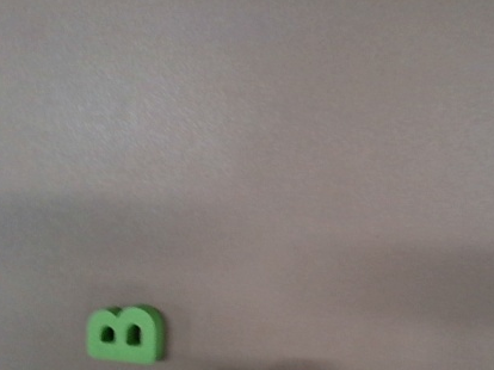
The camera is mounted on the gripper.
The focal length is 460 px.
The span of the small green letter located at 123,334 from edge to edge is 2.4 cm.
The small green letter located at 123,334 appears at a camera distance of 20.3 cm.
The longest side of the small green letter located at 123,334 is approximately 3.5 cm.
